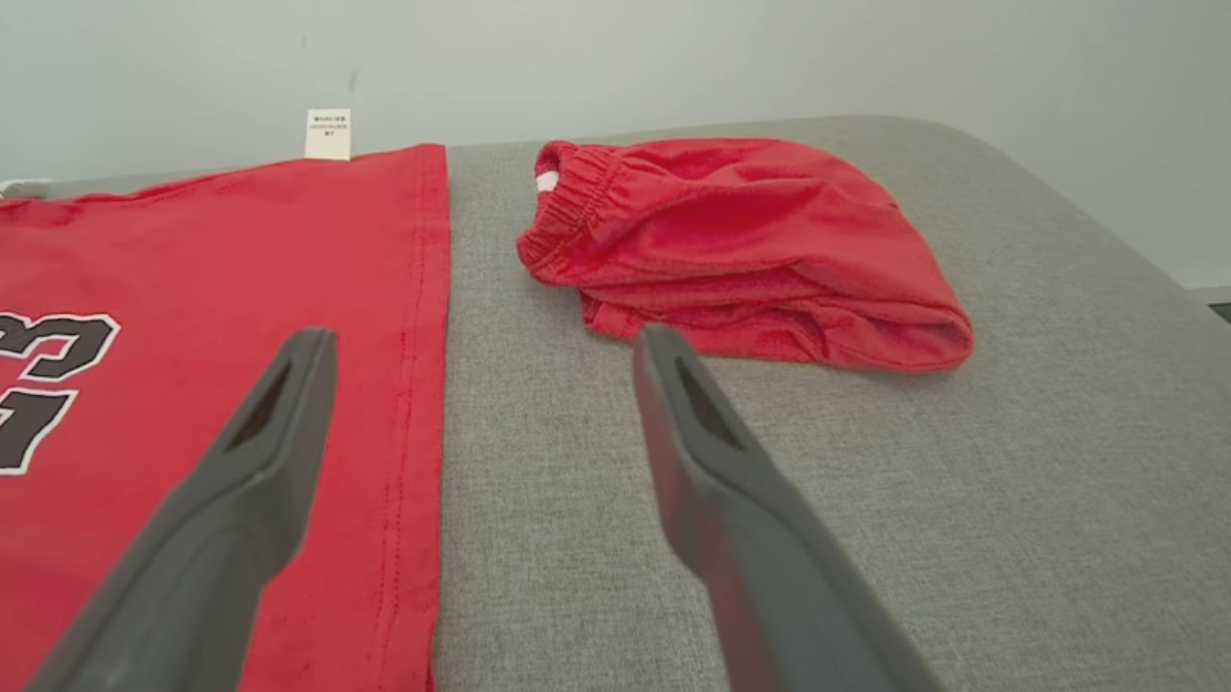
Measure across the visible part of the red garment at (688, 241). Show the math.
Real size ≈ 15.9 cm
Opposite edges: (531, 226), (937, 266)
Size in the image = √((937 − 531)² + (266 − 226)²) = 408 px
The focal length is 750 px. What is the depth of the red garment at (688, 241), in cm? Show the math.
Distance from the camera = focal length × real size / size in the image = 750 × 15.9 / 408 = 29.2 cm
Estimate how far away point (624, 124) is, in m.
0.633
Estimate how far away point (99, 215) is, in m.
0.394
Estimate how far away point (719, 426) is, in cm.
9.0
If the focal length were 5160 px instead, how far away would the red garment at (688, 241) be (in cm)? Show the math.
Distance from the camera = focal length × real size / size in the image = 5160 × 15.9 / 408 = 201.1 cm
